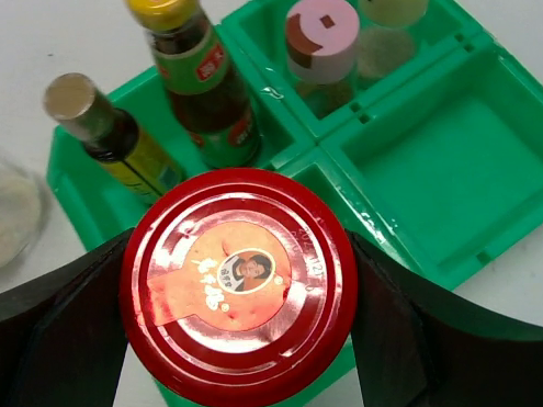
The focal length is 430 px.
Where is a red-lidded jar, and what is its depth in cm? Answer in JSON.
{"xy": [240, 287], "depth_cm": 11.1}
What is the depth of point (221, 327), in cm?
10.8
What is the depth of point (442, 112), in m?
0.358
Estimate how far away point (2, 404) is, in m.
0.069
